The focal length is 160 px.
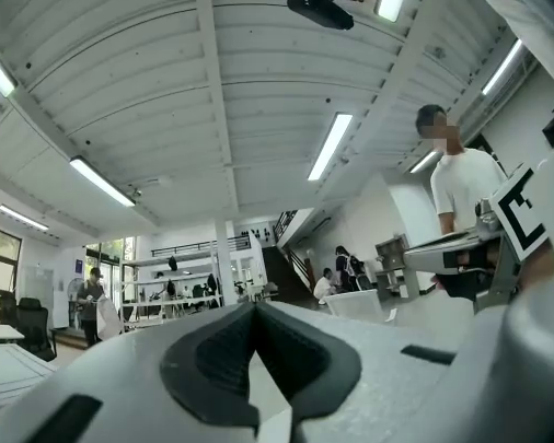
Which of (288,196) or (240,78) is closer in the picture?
(240,78)

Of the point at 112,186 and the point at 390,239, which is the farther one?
the point at 390,239

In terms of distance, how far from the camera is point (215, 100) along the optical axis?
1.306 metres

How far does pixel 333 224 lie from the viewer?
5568 mm

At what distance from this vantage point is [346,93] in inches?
68.67

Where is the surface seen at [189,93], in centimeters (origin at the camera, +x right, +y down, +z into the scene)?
(-83.2, -131.2, 127.7)

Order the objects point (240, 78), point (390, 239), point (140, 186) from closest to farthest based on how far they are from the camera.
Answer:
point (240, 78), point (140, 186), point (390, 239)

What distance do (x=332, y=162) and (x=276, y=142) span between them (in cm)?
133.4

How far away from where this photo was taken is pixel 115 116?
3.584 ft

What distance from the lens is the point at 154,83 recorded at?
1031 mm

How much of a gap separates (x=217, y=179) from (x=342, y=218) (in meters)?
4.046

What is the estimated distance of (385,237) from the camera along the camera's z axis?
3859 mm

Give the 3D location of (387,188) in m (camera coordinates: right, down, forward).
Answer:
(2.702, -0.790, 3.741)

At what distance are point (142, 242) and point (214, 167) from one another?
17.796 feet

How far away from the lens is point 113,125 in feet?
3.808

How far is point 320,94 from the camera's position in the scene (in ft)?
5.598

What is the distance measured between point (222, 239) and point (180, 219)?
1.165 meters

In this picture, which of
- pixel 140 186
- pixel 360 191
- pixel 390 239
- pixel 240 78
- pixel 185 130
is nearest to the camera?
pixel 240 78

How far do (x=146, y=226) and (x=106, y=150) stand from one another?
2343 millimetres

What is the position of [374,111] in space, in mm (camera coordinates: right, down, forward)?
(1455, -1569, 2007)

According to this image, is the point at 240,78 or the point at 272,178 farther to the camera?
the point at 272,178

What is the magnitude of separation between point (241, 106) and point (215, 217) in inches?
98.19

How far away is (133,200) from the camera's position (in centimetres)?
195.4
